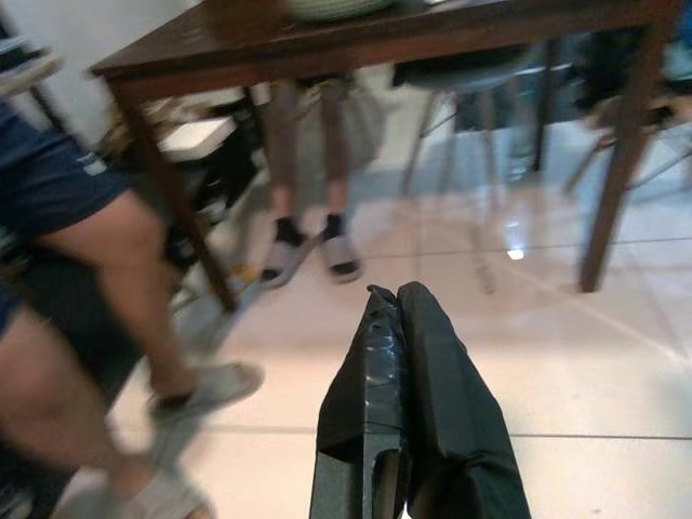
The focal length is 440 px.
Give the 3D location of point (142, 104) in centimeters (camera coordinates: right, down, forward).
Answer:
(-42.3, -32.0, 89.8)

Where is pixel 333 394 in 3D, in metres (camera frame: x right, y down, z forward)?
(-0.003, 0.023, 0.078)

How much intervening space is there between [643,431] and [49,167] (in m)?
1.138

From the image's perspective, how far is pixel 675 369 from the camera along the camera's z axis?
36.96 inches

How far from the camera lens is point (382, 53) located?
30.54 inches

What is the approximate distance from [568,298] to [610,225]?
227 millimetres

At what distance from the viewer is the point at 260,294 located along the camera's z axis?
1.307 metres

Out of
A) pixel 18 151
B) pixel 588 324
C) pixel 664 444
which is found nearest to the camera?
pixel 18 151

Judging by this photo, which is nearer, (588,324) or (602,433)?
(602,433)

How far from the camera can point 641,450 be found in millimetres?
831

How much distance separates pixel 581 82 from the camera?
3.668 ft

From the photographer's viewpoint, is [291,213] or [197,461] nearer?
[197,461]

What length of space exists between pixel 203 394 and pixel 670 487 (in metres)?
0.932

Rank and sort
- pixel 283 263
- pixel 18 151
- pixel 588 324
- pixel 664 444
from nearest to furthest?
pixel 18 151
pixel 664 444
pixel 588 324
pixel 283 263

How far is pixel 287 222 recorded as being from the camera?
1364 mm

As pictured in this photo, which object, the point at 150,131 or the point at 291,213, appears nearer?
the point at 150,131

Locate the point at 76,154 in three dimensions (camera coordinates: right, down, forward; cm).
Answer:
(-44.0, -17.3, 70.9)

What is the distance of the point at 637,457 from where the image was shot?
0.823 meters

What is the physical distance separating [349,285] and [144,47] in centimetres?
76.5

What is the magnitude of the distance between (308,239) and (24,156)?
86.0cm

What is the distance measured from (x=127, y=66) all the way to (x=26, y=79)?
20.5 centimetres

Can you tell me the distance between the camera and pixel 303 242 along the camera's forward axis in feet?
4.547

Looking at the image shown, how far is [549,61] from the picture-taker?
1321 mm
